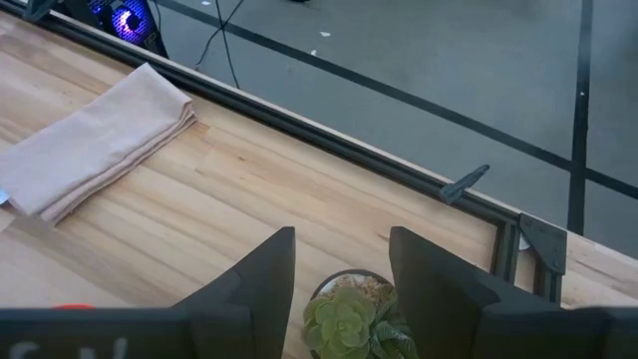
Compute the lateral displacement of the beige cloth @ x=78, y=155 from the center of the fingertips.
Left 12.2 in
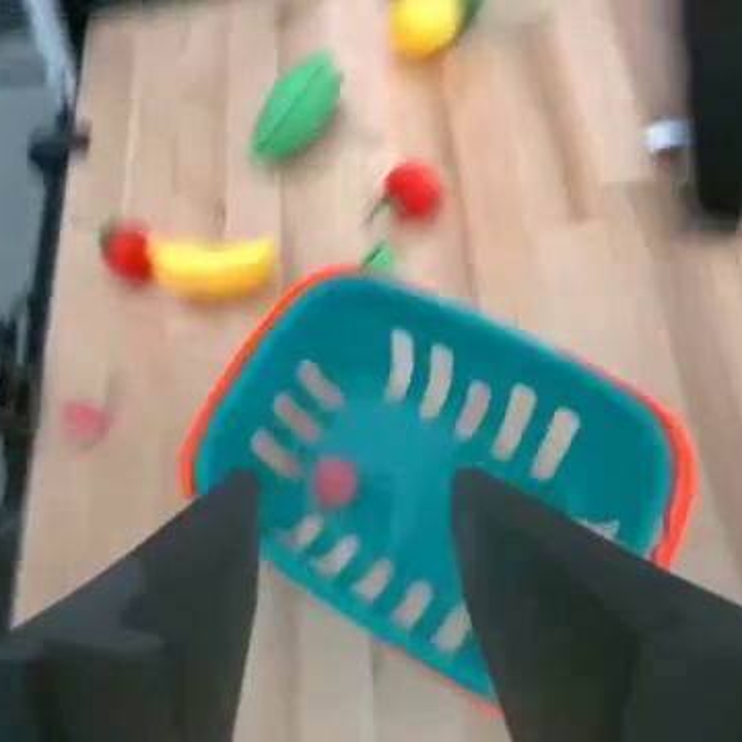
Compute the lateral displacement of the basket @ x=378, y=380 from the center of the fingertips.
Right 1.5 in
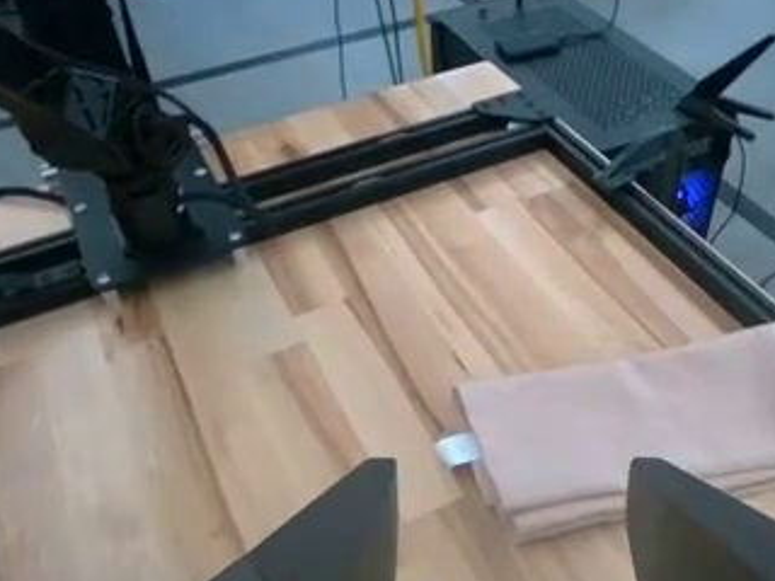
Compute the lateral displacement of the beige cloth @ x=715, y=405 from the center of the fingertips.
Right 6.5 in
